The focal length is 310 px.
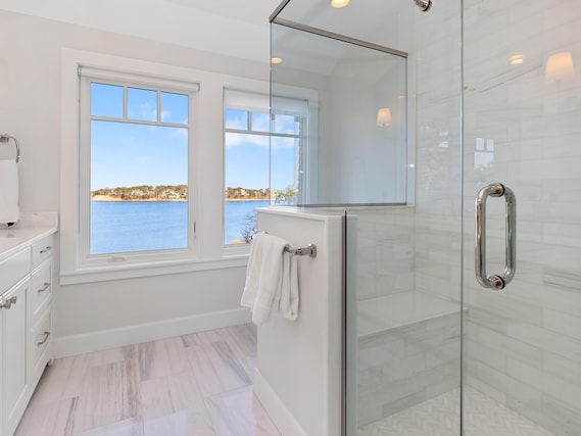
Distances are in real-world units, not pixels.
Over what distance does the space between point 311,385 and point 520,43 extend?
1868mm

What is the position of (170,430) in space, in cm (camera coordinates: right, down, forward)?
(-58, 102, 149)

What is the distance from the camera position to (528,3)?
1.54m

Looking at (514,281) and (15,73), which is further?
(15,73)

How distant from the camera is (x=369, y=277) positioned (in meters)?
1.33

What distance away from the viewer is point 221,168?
104 inches

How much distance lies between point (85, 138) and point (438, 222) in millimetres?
2437

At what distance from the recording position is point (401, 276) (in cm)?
153

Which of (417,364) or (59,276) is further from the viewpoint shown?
(59,276)

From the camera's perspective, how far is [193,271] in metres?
2.58

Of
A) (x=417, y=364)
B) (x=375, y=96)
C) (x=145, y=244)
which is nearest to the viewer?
(x=417, y=364)

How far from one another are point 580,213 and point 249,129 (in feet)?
7.67

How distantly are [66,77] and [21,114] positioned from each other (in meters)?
0.38

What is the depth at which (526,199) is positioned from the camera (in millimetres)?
1532

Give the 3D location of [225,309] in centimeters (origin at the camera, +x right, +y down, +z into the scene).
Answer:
(-57, 80, 271)

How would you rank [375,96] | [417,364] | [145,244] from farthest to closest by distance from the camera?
[145,244], [375,96], [417,364]

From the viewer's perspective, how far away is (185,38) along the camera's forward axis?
249cm

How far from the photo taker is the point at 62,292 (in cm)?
214

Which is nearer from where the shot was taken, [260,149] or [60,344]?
[60,344]

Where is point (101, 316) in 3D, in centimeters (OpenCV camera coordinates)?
(-139, 72, 225)

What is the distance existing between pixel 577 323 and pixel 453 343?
51 cm

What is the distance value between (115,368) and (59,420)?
1.62 ft

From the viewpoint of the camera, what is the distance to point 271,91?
77.8 inches
